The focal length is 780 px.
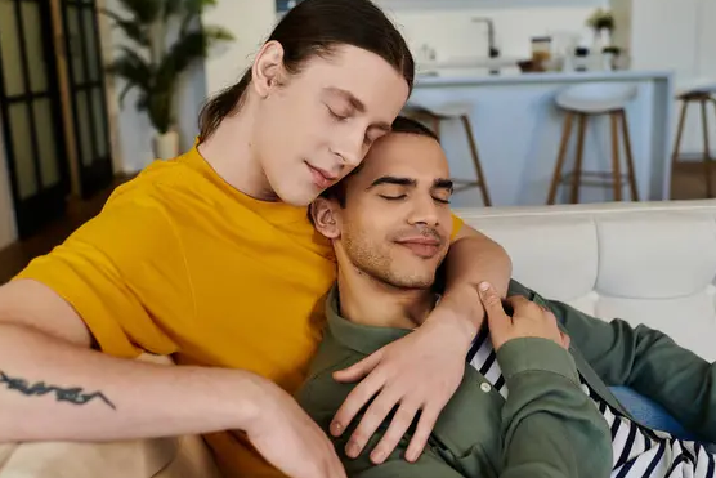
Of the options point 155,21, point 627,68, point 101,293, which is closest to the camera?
point 101,293

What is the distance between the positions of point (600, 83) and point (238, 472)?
12.9 ft

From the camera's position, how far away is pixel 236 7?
6497 mm

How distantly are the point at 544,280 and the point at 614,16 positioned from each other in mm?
6186

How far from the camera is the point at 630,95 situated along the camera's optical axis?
14.7 ft

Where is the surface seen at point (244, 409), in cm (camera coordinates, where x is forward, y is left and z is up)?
(81, 12, -18)

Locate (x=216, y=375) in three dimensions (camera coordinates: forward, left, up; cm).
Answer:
(83, 15, -15)

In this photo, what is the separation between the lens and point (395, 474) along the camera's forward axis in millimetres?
986

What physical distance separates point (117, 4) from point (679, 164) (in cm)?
532

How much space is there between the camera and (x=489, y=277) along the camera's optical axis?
123cm

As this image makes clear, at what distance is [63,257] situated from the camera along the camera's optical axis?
94cm

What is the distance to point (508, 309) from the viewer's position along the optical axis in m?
1.22

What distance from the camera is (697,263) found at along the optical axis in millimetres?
1627

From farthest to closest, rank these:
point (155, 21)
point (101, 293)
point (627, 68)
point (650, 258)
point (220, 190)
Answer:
1. point (155, 21)
2. point (627, 68)
3. point (650, 258)
4. point (220, 190)
5. point (101, 293)

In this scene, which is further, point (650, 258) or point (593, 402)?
point (650, 258)

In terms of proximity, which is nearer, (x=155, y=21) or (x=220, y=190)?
(x=220, y=190)

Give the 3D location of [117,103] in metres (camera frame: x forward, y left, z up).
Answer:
(7.43, 2.27, 1.28)

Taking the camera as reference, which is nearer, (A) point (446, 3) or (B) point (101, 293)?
(B) point (101, 293)

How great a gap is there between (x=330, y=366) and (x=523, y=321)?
284 millimetres

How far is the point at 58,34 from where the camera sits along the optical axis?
5.85 metres

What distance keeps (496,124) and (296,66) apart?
383 cm

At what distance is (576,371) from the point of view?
3.63ft

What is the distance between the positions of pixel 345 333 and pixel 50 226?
470 centimetres
